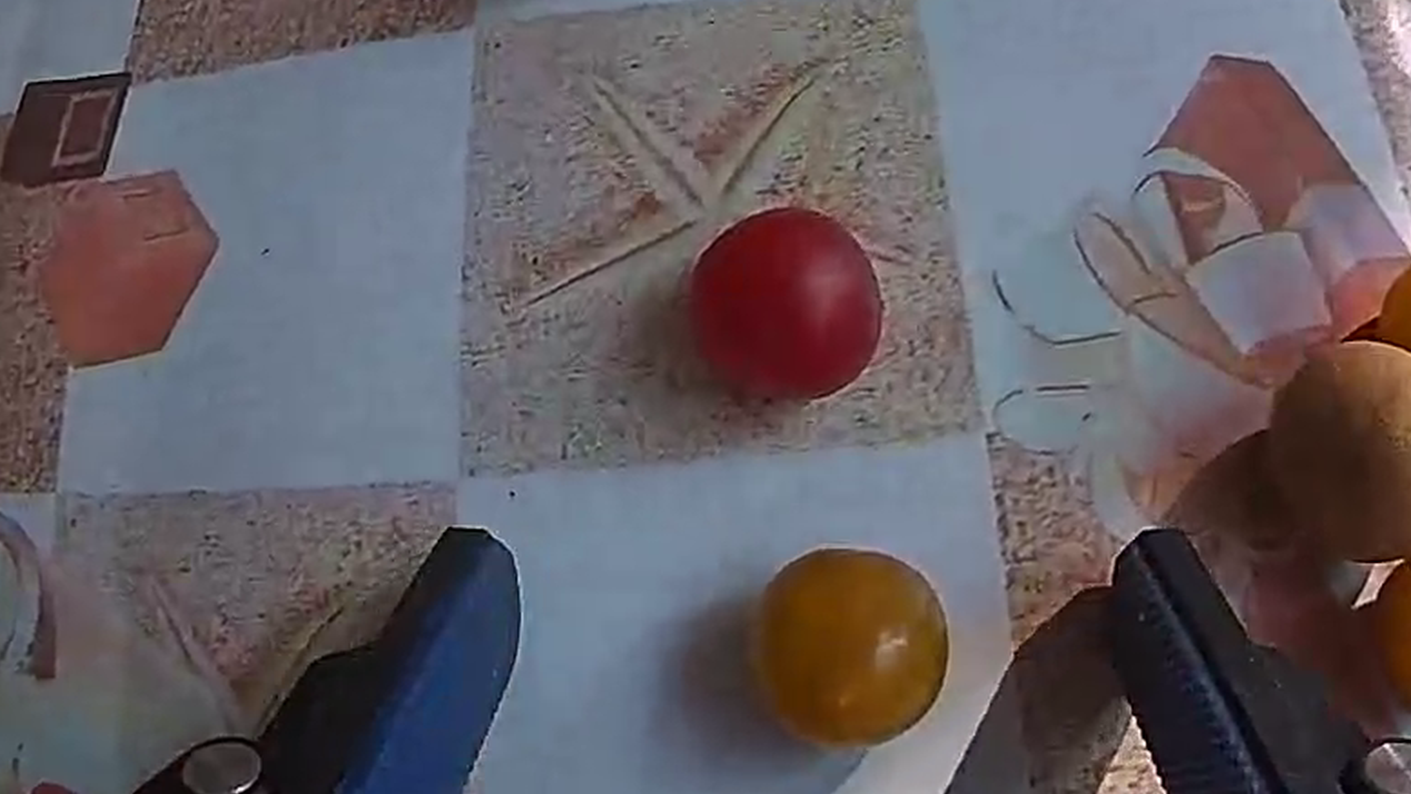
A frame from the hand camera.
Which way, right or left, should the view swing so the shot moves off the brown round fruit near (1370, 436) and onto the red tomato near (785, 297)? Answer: left
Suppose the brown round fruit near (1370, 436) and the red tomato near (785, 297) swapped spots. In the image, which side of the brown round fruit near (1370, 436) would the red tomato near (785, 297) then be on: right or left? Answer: right
